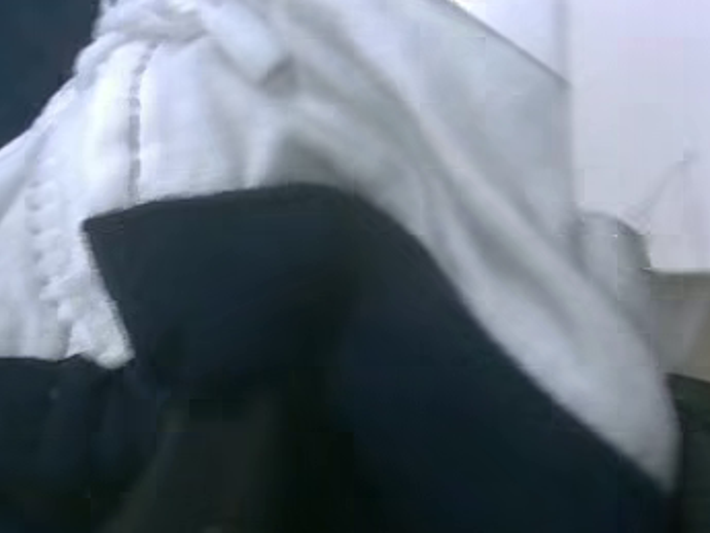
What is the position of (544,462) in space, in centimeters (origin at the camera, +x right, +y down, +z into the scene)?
(1.8, 1.9, 7.8)

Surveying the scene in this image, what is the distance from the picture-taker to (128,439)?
3.50 inches

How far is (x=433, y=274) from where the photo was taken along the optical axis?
0.087 meters

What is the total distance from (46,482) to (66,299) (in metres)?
0.023

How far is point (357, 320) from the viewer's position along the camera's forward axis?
86 millimetres

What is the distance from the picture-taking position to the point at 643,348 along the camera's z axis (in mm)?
81

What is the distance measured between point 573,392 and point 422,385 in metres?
0.015

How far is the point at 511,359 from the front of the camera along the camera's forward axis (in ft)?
0.269

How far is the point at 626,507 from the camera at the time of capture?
7.6cm

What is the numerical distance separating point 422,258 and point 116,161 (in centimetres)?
4.0

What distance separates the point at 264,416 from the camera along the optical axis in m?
0.076

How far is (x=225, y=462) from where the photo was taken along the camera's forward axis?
0.070 m

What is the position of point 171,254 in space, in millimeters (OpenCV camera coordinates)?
(-20, -1, 89)

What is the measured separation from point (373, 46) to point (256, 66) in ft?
0.046

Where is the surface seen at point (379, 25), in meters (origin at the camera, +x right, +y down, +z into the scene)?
(0.003, -0.028, 0.099)

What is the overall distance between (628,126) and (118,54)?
64mm

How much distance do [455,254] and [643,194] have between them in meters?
0.020

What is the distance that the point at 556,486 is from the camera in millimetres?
77
